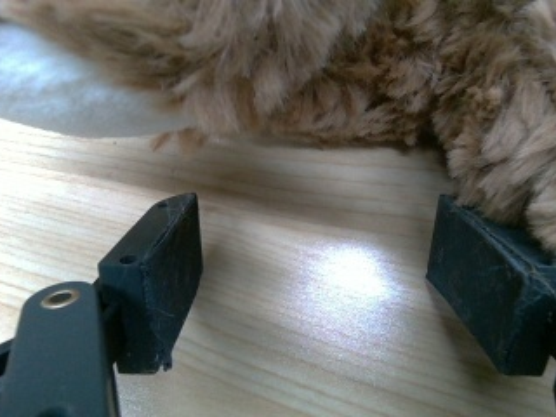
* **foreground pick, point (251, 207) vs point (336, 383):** point (336, 383)
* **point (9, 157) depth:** 121 mm
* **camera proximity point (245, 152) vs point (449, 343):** point (449, 343)
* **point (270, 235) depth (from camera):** 108 mm
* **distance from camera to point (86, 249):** 106 mm
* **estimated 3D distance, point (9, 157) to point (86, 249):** 45 mm
